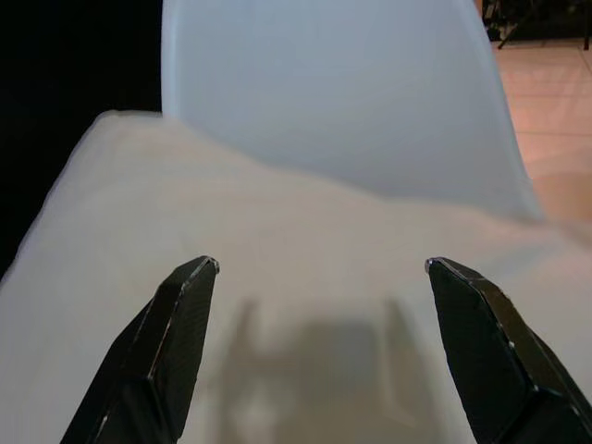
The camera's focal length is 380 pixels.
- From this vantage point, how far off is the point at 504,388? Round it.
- 8 centimetres
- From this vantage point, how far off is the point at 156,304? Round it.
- 8 centimetres
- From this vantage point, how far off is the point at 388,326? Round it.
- 20 centimetres
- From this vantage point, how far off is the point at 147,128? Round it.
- 34 centimetres
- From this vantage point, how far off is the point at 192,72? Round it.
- 36 centimetres
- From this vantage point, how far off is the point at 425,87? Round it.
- 39 centimetres
